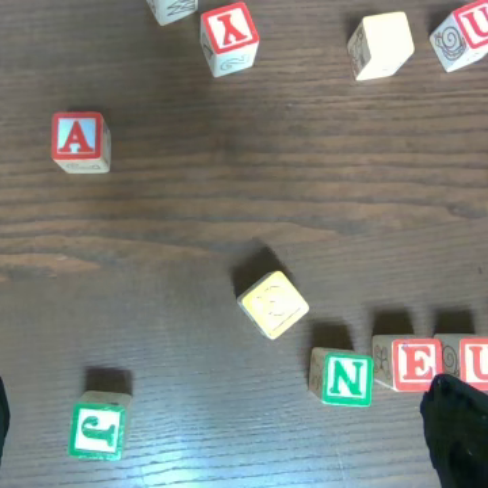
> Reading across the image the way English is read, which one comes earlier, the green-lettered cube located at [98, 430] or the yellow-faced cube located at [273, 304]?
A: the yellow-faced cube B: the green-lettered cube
B: the green-lettered cube
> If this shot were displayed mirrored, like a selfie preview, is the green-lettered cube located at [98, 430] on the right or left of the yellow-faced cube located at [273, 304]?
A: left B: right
B: right
